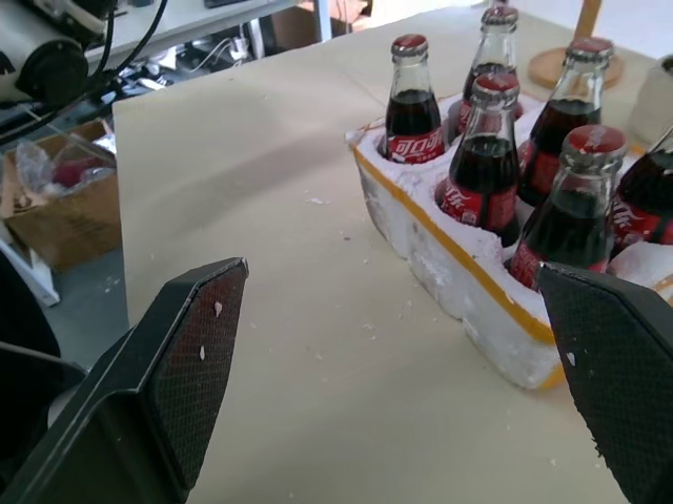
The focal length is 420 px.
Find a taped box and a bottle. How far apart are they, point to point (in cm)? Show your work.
Taped box: at (456, 259), depth ~ 28.7 cm
Bottle: at (480, 196), depth ~ 28.8 cm
Offset in the image plane ~ 4.7 cm
Depth offset = 28.8 - 28.7 = 0.1 cm
Distance = sqrt(offset in the image plane**2 + depth offset**2) = sqrt(4.7**2 + 0.1**2) = 4.7 cm
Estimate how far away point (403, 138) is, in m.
0.347
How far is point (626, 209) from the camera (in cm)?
26.6
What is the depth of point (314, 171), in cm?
52.5
